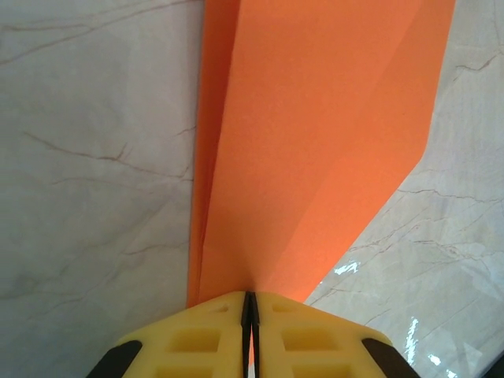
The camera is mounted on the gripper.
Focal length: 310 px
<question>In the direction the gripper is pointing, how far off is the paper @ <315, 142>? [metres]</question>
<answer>It's 0.015 metres.</answer>
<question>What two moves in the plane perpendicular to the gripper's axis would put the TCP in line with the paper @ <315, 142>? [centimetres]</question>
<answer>The gripper should go 1.8 centimetres to the right and 4.7 centimetres up.</answer>
